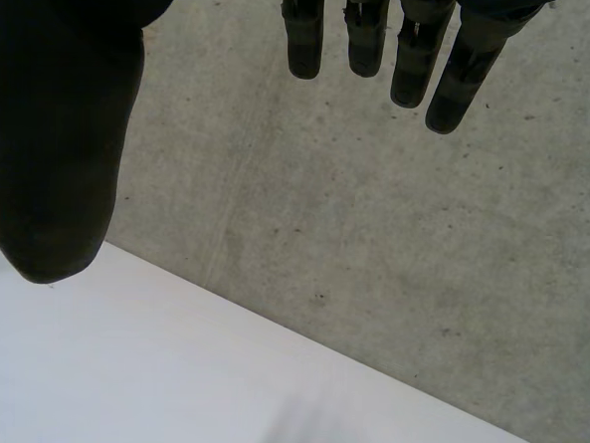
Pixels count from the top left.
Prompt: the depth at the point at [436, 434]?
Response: 544 mm.

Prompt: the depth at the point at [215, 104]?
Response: 690 mm.

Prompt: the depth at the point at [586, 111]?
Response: 535 mm.

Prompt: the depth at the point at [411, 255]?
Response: 620 mm.

